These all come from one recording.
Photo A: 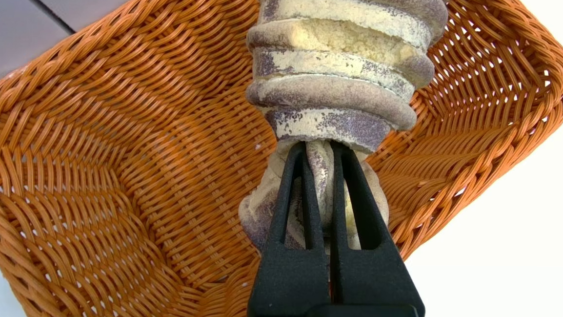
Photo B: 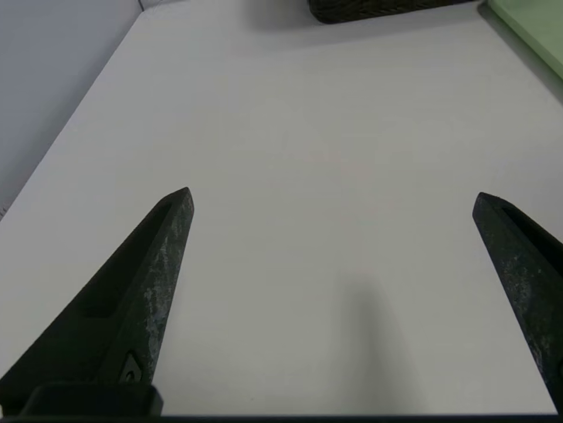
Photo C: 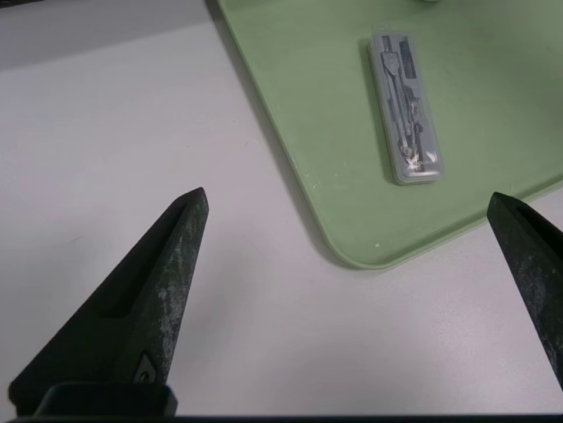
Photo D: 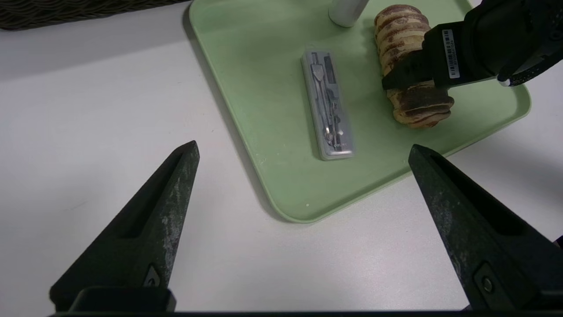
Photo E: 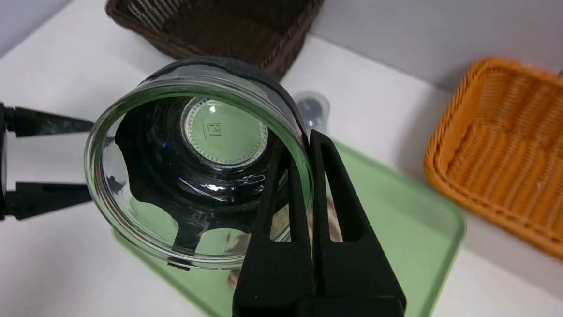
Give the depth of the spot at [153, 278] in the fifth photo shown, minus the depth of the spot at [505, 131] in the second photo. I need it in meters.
0.130 metres

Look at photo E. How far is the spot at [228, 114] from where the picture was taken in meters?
roughly 0.117 metres

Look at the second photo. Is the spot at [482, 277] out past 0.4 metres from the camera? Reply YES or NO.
NO

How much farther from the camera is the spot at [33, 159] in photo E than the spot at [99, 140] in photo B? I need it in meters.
0.139 metres

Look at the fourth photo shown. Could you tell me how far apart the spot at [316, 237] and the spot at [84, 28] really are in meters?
roughly 0.303 metres

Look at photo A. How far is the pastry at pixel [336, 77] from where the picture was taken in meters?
roughly 0.089 metres

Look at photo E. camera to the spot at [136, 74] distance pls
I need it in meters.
roughly 0.529 metres

